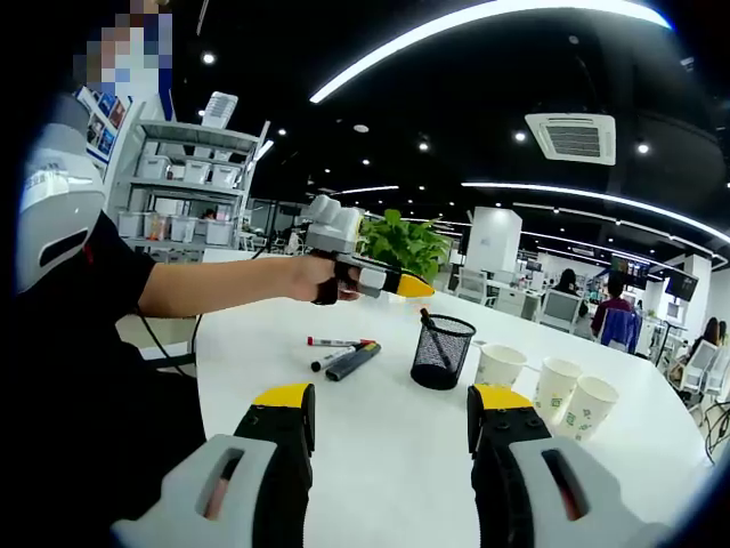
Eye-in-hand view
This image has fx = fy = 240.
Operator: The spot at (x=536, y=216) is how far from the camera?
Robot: approximately 4894mm
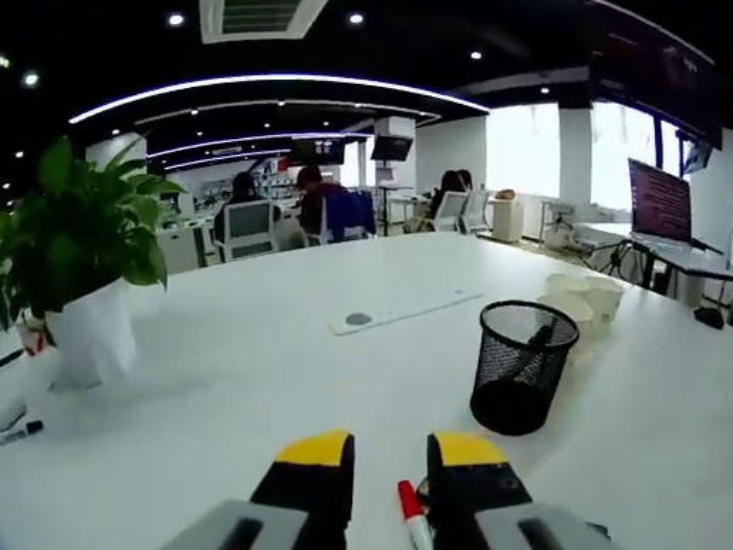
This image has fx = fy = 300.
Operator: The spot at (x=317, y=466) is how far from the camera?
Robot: approximately 86mm
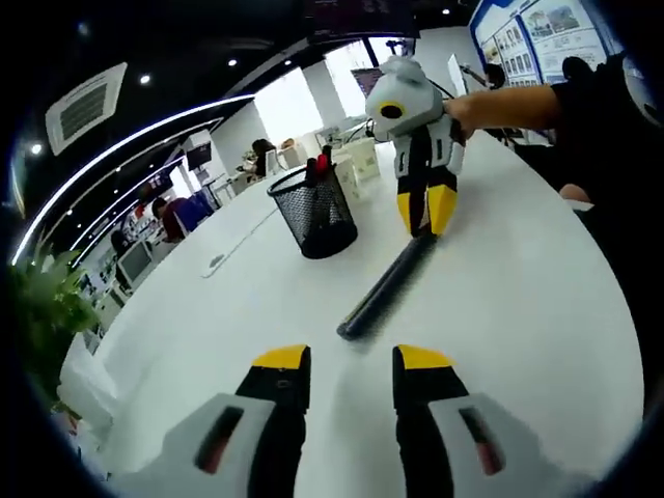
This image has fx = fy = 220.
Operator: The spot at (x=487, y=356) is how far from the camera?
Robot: approximately 110mm
